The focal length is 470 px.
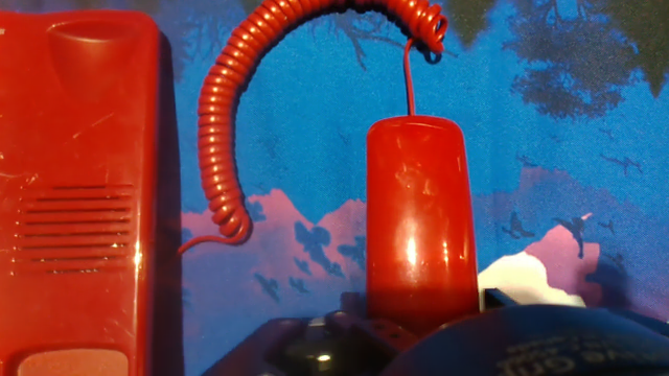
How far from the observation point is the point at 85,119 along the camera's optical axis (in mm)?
201

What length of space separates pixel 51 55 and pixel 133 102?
0.042 metres

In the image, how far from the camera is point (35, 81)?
0.665 ft

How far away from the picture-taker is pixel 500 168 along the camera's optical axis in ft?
0.776

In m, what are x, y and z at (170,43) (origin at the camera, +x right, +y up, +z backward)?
(-0.084, 0.072, -0.234)

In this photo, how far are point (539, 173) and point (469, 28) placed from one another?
8.1 cm

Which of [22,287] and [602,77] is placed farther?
[602,77]

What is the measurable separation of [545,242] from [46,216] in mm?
224

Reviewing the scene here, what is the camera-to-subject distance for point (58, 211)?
0.629 ft

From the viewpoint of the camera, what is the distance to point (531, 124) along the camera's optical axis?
238 mm

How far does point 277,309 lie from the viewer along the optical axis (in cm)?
22.7

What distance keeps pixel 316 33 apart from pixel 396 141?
0.080 meters

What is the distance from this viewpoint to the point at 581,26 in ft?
0.793

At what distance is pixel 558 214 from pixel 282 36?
16.3cm

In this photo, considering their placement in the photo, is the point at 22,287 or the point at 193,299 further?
the point at 193,299

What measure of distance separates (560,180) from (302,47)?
14.5 centimetres

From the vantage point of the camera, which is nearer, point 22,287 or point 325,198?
point 22,287

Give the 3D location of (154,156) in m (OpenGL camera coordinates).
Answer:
(-0.080, 0.015, -0.203)

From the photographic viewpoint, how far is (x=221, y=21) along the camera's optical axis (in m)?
0.236

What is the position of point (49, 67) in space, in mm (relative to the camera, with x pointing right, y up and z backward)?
(-127, 53, -206)

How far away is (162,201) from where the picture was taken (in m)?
0.227
